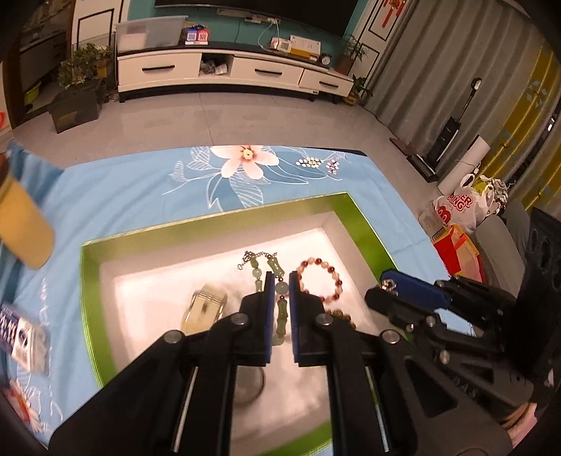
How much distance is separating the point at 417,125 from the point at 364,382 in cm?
243.2

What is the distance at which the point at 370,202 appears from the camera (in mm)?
368

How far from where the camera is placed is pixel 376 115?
84.82 inches

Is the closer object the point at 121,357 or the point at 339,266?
the point at 121,357

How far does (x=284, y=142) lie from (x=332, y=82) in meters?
1.009

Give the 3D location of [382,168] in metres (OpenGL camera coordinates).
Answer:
(0.750, 0.395, -1.421)

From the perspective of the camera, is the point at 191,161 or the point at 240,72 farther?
the point at 240,72

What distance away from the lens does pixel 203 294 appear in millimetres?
145

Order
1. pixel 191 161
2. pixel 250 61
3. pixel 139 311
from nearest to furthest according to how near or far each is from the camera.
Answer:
pixel 139 311 < pixel 191 161 < pixel 250 61

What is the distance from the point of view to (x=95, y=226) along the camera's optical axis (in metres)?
0.191

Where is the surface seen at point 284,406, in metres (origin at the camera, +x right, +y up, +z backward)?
(0.004, -0.176, -0.150)

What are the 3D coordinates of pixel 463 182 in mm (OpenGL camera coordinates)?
(1004, 221, -851)

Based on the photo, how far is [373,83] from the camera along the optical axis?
2015 millimetres

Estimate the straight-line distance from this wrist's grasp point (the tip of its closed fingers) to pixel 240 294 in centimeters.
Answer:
9.6

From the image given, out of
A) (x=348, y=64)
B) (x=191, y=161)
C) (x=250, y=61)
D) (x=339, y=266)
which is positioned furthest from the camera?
(x=348, y=64)

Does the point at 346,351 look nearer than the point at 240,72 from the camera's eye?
Yes

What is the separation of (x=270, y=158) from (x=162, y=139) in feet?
3.028

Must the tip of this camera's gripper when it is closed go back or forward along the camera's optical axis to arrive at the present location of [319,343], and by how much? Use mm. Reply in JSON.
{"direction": "back", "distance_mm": 61}

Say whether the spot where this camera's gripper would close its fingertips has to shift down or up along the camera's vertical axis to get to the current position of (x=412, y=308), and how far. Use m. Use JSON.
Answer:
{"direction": "down", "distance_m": 0.020}

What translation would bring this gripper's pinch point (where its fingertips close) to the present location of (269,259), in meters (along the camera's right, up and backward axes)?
(-0.012, -0.007, -0.110)

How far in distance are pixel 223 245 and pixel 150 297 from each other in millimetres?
95

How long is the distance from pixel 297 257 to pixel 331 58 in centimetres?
220.6

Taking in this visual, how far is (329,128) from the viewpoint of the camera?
1562mm

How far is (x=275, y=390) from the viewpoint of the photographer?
159 mm

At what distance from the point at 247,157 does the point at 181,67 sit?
4.435 ft

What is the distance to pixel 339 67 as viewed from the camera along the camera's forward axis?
168.2cm

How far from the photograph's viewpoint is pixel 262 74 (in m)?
1.381
